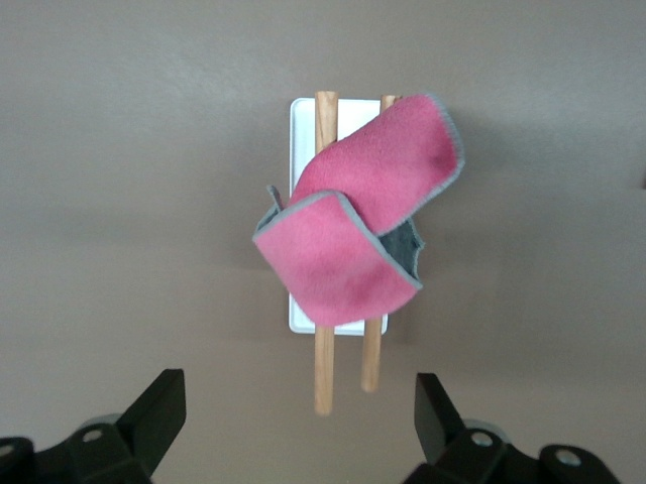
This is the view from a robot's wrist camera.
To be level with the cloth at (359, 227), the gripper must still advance 0.088 m.
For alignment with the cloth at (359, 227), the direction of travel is right.
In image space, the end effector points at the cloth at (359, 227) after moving up.
